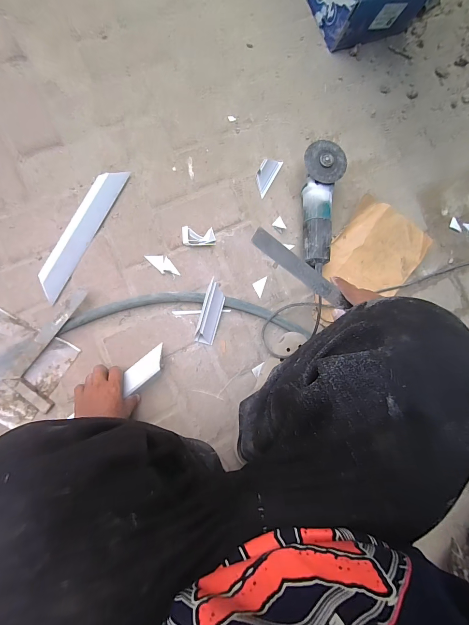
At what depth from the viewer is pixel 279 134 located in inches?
29.86

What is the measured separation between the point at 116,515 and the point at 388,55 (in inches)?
43.76

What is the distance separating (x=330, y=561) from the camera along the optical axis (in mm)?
252

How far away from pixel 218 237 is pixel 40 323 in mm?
411

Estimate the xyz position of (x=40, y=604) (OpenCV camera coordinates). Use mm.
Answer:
(-130, 196, 204)

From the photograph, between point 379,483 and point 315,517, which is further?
point 315,517

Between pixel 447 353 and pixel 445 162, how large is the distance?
78.4cm

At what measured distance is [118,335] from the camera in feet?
2.139

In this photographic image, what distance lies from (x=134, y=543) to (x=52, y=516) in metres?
0.075

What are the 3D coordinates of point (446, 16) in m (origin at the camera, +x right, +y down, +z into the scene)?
(0.570, -0.796, 0.817)

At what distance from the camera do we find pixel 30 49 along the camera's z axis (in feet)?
2.088

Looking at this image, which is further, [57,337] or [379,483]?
[57,337]

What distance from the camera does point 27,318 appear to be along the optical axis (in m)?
0.608

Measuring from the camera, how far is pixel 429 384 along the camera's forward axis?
23.6cm

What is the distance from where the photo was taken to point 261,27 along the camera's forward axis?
0.744 metres

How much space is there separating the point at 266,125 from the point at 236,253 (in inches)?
13.50

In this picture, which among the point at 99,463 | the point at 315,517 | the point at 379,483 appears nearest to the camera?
the point at 99,463

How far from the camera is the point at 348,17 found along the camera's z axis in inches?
27.52

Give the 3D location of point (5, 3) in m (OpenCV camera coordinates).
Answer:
(-0.478, -0.646, 0.634)

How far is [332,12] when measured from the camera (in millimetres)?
720

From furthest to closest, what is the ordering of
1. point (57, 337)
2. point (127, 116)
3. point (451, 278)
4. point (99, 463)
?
point (451, 278)
point (127, 116)
point (57, 337)
point (99, 463)

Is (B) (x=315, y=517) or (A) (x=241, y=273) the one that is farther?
(A) (x=241, y=273)

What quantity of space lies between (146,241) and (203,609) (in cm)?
60.0
